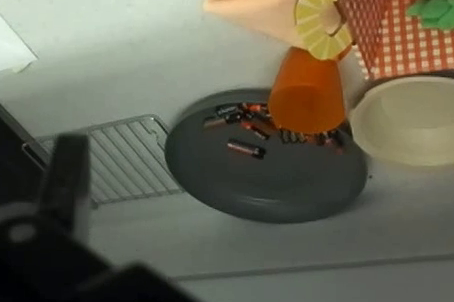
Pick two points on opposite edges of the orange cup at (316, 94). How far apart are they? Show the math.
Real size: about 7.4 cm
Edge pixels: (274, 84), (342, 100)
Apparent size = sqrt((342 - 274)^2 + (100 - 84)^2) = 70 px
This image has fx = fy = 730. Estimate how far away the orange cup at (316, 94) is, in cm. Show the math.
Distance = focal length * real size / apparent size = 730 * 7.4 / 70 = 77.2 cm
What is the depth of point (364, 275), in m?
0.908
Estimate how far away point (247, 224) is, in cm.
104.3
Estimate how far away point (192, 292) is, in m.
1.028
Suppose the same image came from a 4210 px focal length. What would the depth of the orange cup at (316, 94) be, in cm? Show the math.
Distance = focal length * real size / apparent size = 4210 * 7.4 / 70 = 445.1 cm
